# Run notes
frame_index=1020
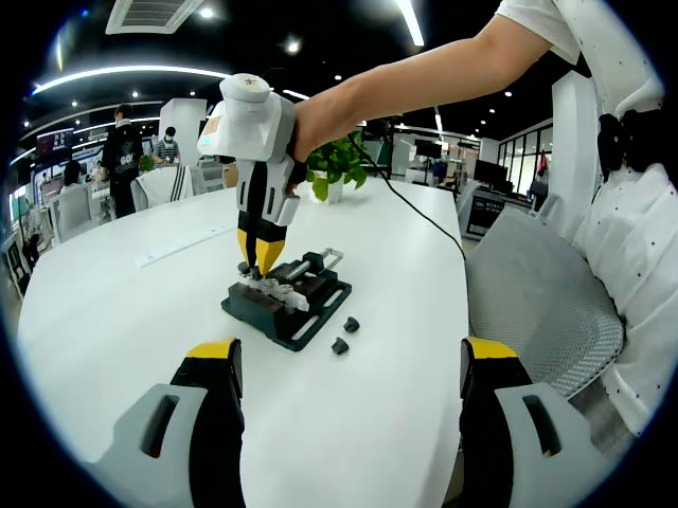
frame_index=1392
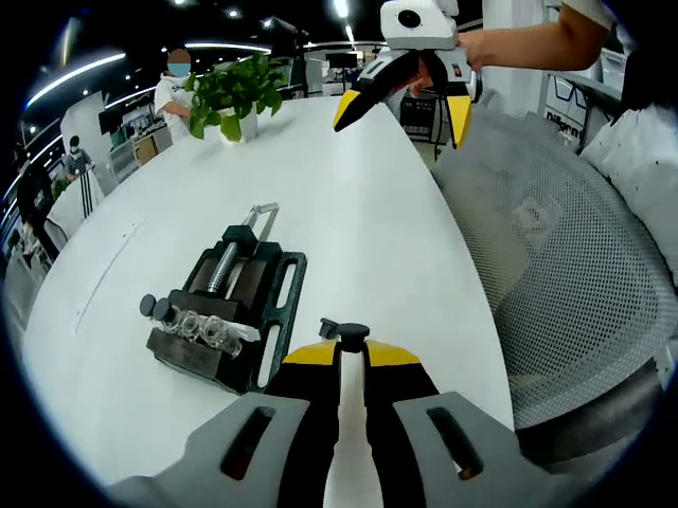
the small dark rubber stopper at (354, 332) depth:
5 inches
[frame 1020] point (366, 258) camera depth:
18 inches
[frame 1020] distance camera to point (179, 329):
9 inches
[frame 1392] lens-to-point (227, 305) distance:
6 inches
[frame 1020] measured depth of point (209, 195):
38 inches
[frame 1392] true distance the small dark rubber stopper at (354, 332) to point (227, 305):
4 inches
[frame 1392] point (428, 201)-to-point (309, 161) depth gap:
5 inches
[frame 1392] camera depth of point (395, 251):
10 inches
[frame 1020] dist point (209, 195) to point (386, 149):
65 inches
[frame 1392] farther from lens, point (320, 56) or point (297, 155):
point (320, 56)
